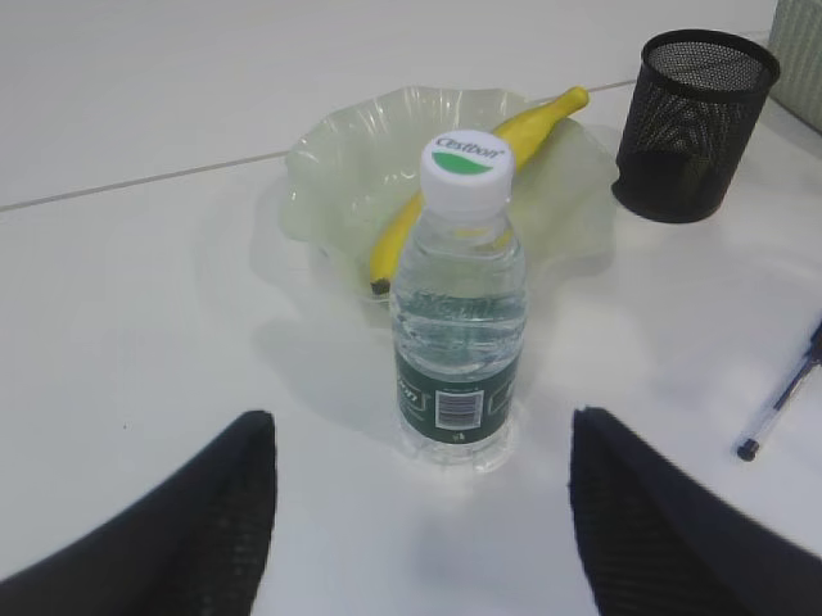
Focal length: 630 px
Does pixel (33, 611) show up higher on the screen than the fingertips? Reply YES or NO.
NO
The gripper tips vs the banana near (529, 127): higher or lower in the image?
Lower
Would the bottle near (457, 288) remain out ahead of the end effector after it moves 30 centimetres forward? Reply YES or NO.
NO
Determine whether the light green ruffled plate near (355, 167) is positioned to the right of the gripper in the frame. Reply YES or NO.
NO
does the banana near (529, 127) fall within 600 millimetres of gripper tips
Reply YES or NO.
YES
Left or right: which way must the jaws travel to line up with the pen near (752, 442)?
Right
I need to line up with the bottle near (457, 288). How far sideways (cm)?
1.4 centimetres to the right
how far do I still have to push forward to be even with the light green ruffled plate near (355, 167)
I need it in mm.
355 millimetres
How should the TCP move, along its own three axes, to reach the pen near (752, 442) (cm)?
17.1 centimetres to the right, then 11.9 centimetres down, then 17.7 centimetres forward
